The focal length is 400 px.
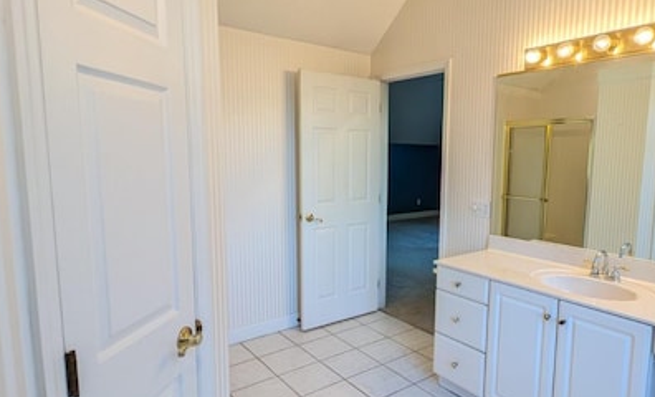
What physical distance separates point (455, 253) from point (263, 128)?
5.62 feet

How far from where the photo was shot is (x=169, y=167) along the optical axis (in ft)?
3.58

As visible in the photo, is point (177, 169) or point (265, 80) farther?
point (265, 80)

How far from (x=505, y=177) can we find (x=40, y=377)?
8.15 feet

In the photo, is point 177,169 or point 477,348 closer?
point 177,169

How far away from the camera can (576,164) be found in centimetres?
222

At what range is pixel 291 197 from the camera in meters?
3.28

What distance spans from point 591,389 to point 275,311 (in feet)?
7.36

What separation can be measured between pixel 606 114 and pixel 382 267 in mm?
2140

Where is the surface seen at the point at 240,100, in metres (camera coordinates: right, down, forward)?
(-0.62, -0.71, 2.96)

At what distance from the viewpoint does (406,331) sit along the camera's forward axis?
3222 mm

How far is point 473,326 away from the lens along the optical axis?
215 cm

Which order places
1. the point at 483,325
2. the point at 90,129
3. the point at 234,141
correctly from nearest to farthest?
the point at 90,129 < the point at 483,325 < the point at 234,141

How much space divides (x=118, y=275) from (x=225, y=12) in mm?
2321

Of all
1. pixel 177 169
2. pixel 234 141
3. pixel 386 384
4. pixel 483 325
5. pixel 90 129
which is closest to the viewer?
pixel 90 129

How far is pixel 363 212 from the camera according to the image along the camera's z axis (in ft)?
11.3

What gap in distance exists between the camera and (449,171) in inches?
113

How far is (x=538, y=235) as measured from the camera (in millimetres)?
2383

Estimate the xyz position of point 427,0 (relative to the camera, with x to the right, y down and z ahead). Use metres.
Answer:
(0.74, -1.44, 2.93)

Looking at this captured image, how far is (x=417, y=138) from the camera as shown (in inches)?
329

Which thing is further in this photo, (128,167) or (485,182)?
(485,182)

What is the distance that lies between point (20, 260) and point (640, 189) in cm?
246

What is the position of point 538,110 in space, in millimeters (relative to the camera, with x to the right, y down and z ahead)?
(1272, -528, 2360)
